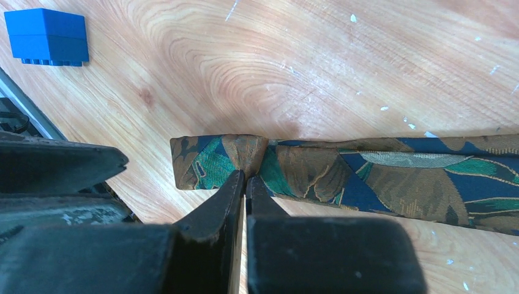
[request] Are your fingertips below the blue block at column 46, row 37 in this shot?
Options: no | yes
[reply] yes
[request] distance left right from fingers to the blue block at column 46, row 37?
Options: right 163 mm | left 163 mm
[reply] left 163 mm
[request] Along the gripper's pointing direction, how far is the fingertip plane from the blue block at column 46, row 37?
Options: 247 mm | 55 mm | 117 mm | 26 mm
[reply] 117 mm
